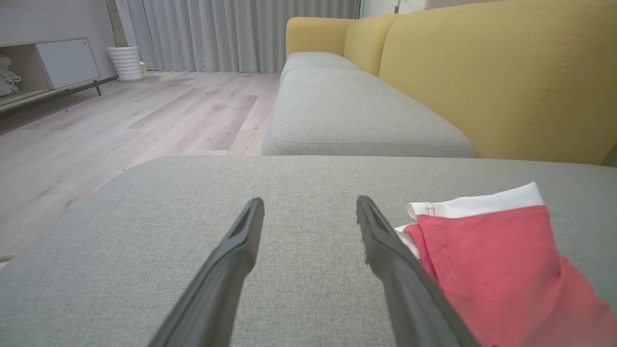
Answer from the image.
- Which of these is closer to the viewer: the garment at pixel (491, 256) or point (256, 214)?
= point (256, 214)
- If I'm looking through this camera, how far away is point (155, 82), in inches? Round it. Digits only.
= 106
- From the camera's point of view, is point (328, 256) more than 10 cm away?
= Yes.
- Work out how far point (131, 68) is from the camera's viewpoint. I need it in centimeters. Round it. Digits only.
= 264
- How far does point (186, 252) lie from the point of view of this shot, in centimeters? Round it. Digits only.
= 23
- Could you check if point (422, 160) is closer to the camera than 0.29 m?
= No.
